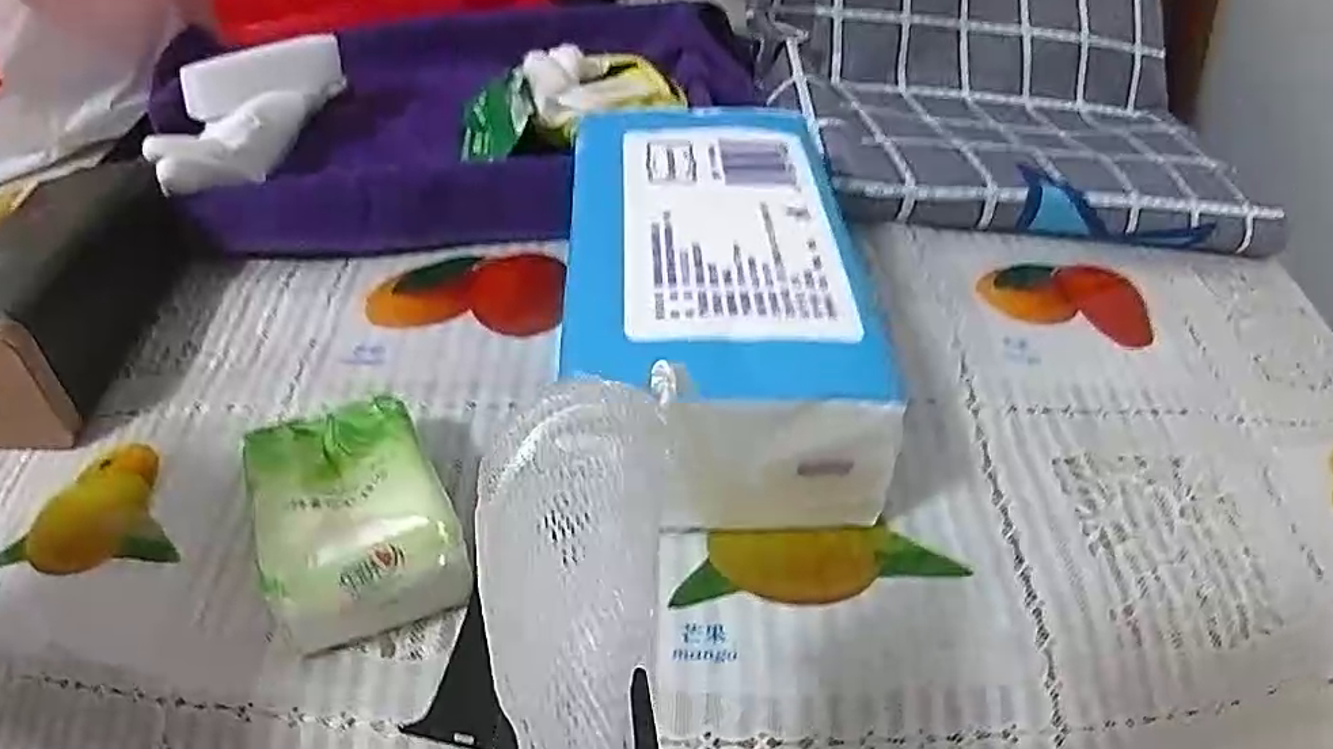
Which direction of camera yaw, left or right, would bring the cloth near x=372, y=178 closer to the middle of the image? Left.
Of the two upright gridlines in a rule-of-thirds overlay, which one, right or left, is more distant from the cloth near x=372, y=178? Right.
